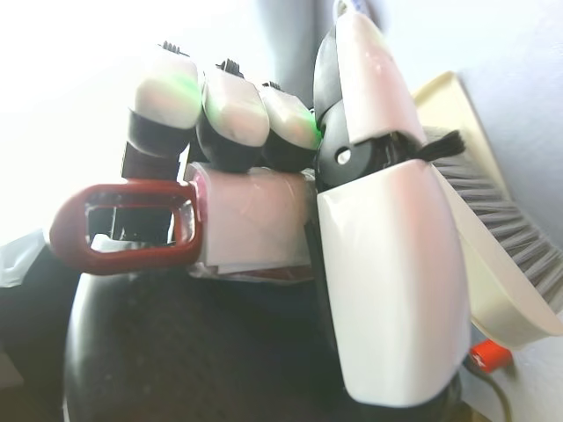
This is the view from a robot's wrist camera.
how far the surface at [296, 79] from the surface at [503, 70]
Roughly is fine. Tell me briefly. The surface at [296, 79] and the surface at [503, 70] are 30cm apart.
how far the surface at [259, 48] from the surface at [423, 95]
Roughly is fine. Tell me briefly. The surface at [259, 48] and the surface at [423, 95] are 21cm apart.
how far the surface at [420, 69] from the surface at [522, 86]
Roughly is fine. Tell me briefly. The surface at [420, 69] and the surface at [522, 86] are 8cm apart.
